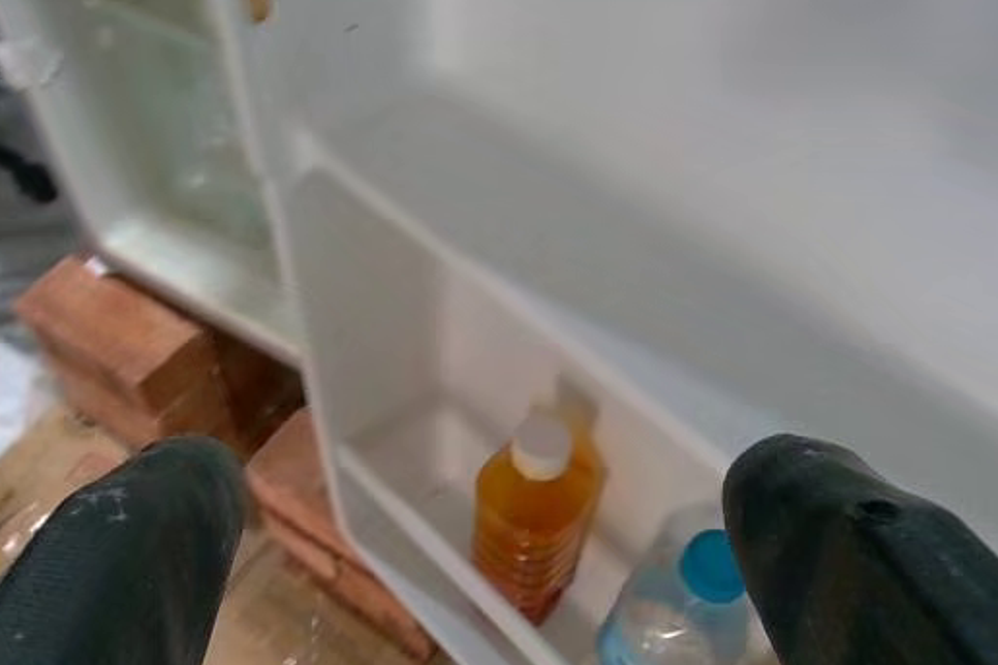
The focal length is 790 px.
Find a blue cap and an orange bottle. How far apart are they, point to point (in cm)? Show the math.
Blue cap: at (710, 569), depth ≈ 36.8 cm
Orange bottle: at (537, 518), depth ≈ 42.1 cm
Offset across the image ≈ 7.7 cm
Depth offset = 42.1 - 36.8 = 5.3 cm
Total distance = √(offset across the image² + depth offset²) = √(7.7² + 5.3²) = 9.3 cm
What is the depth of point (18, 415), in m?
1.015
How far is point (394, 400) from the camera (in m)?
0.497
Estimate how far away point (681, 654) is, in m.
0.391
